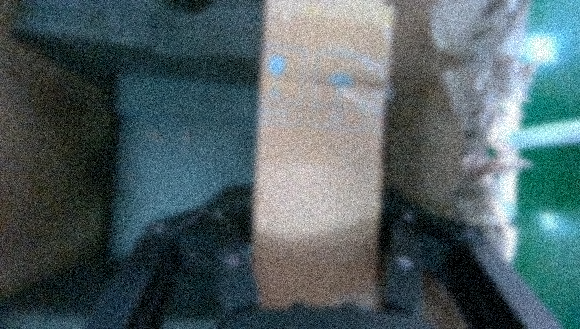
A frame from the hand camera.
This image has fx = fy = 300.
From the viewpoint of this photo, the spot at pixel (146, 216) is 314 millimetres away.
